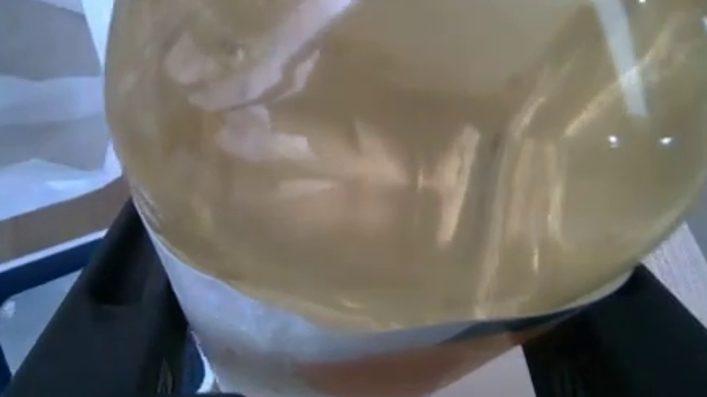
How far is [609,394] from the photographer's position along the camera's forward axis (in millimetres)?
75

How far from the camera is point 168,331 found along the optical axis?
0.261 feet

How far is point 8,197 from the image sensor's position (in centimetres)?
22.3

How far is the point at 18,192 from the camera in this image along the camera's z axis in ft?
0.739

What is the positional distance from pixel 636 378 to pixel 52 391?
0.074m

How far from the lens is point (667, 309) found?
81mm

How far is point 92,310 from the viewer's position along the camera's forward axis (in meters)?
0.075

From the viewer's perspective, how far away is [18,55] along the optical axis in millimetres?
297

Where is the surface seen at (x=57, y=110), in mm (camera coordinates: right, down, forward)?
(-177, -52, 295)

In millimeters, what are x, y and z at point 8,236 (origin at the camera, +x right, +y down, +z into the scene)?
(-188, 21, 270)

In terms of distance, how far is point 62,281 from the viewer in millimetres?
235

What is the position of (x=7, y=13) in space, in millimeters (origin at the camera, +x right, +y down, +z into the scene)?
(-219, -117, 305)

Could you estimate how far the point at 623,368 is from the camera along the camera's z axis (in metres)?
0.074
